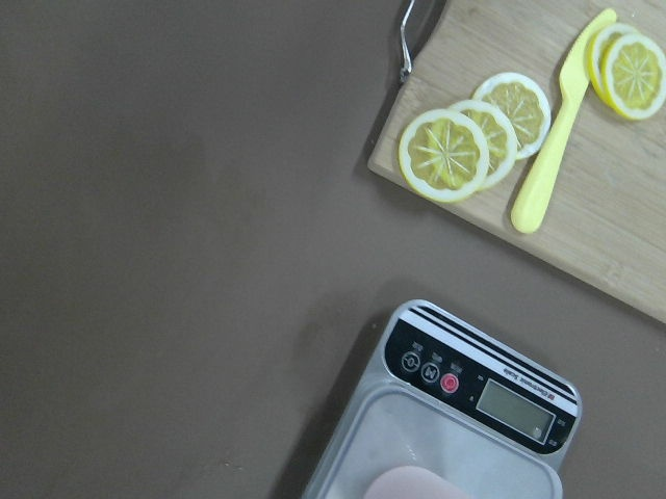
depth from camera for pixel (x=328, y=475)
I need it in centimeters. 27.5 cm.
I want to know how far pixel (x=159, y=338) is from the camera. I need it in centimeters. 29.8 cm.
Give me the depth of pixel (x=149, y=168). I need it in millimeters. 301 mm.
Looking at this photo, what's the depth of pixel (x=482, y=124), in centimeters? 31.7 cm.
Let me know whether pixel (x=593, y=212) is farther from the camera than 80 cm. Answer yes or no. No.
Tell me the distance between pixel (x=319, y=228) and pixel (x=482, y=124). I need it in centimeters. 12.6 cm.
